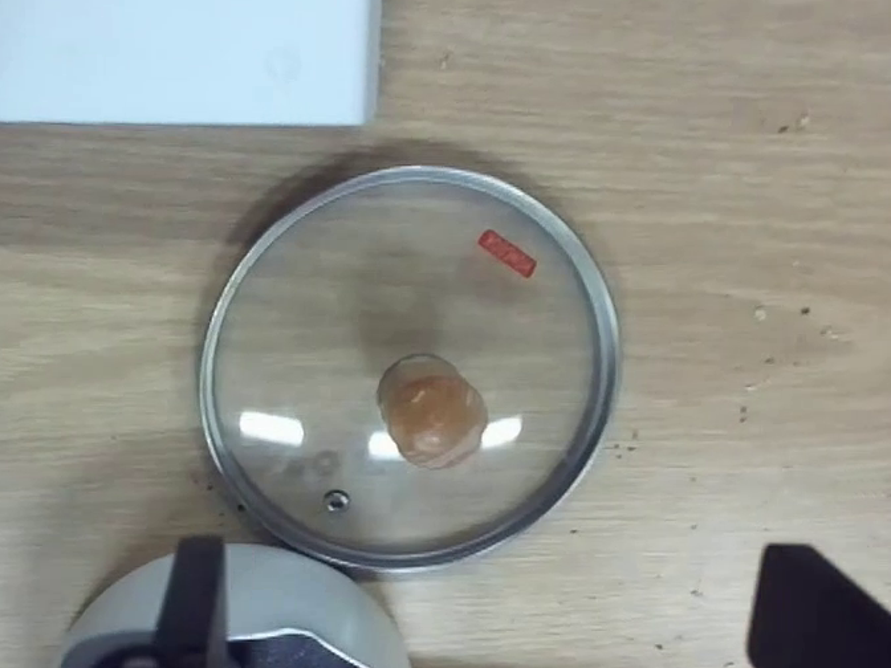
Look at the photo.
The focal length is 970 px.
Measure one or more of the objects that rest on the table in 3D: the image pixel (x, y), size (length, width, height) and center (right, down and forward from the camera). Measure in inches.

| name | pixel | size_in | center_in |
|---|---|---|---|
| glass pot lid | [409, 369] | [6.6, 6.5, 2.8] | [-0.2, 1.1, 14.6] |

